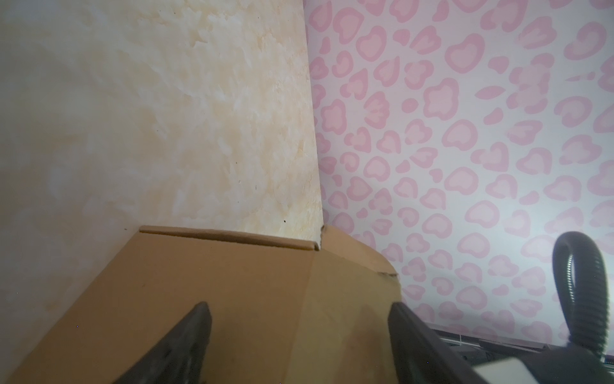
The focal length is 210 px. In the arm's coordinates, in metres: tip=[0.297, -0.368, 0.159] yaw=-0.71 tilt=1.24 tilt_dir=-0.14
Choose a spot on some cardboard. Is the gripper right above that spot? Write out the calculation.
Cardboard: pixel (267, 346)
Going straight down, the gripper lands at: (252, 307)
Error right in the image ≈ -0.008 m (measured parallel to the ground, though from here the point appears right of the landing spot)
Error up in the image ≈ -0.009 m
Image right, in the arm's axes = (cos(yaw), sin(yaw)) = (cos(-0.71), sin(-0.71)) = (0.758, -0.652)
Image up, in the arm's axes = (-sin(yaw), cos(yaw)) = (0.652, 0.758)
Move = error right × image right + error up × image up = -0.008 × (0.758, -0.652) + (-0.009) × (0.652, 0.758) = (-0.012, -0.002) m
Goal = tip + move = (0.297, -0.368) + (-0.012, -0.002) = (0.285, -0.370) m
Distance to move = √((-0.012)² + (-0.002)²) = 0.012 m
Lined up (within 0.02 m)? 0.012 < 0.02, so yes
